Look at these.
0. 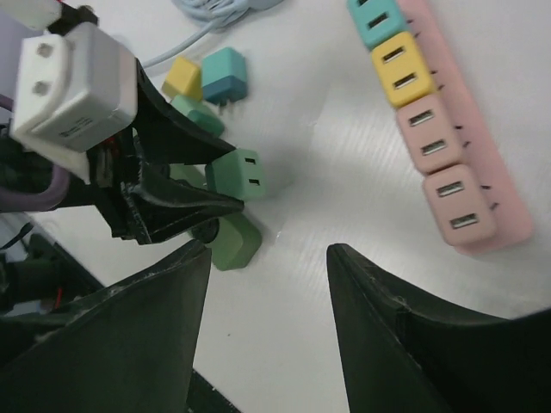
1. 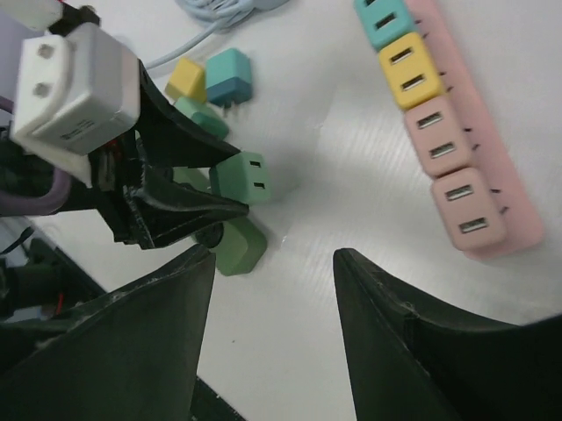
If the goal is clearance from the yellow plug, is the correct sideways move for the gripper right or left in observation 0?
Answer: left
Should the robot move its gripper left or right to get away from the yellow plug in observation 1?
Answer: left
